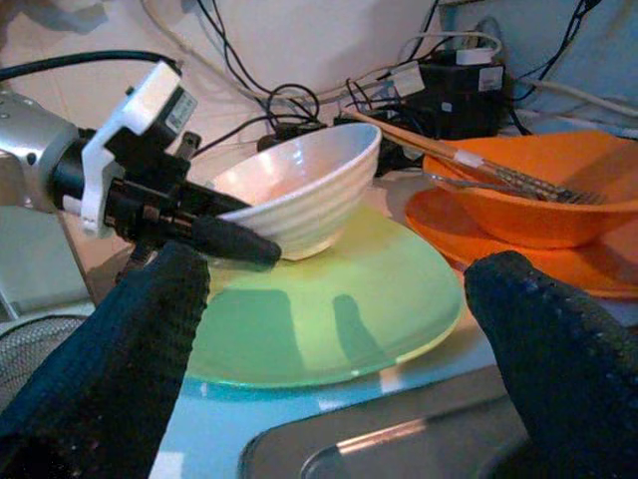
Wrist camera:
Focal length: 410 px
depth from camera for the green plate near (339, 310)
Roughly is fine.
0.26 meters.
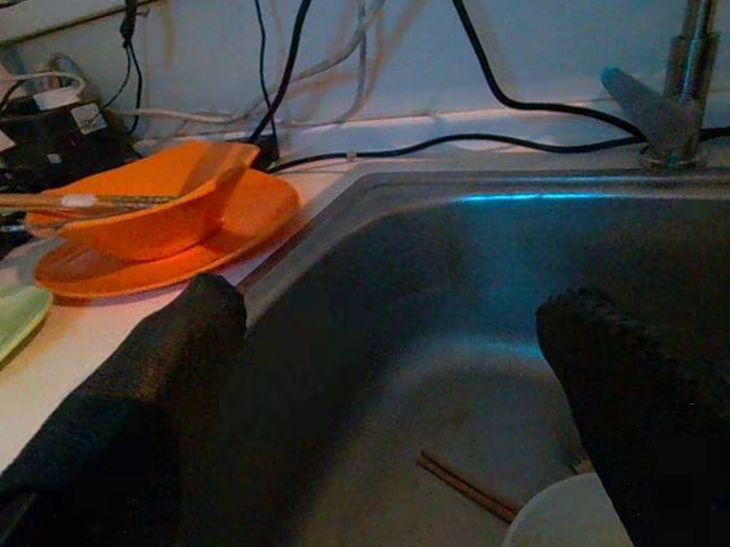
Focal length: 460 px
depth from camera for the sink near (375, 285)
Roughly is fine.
0.40 meters.
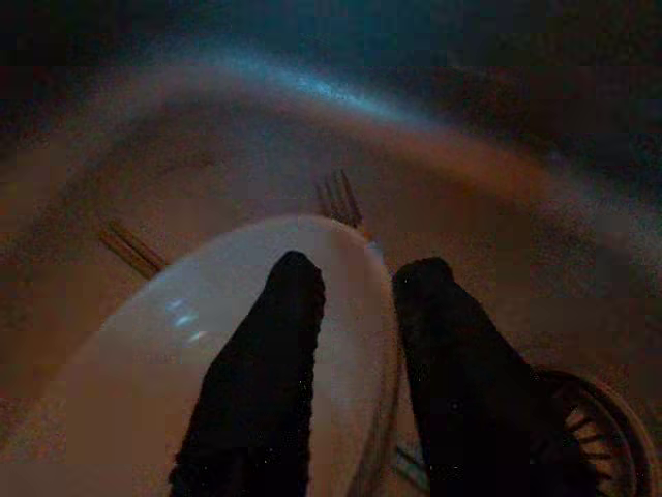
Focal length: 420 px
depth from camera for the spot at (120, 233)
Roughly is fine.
0.23 meters.
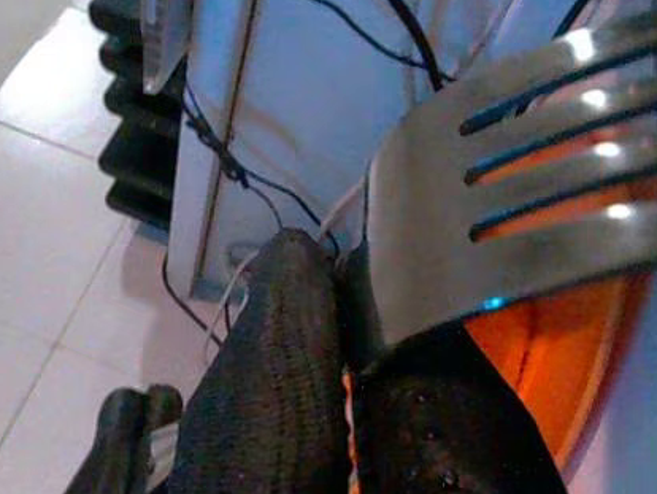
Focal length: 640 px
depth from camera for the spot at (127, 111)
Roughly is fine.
0.66 meters.
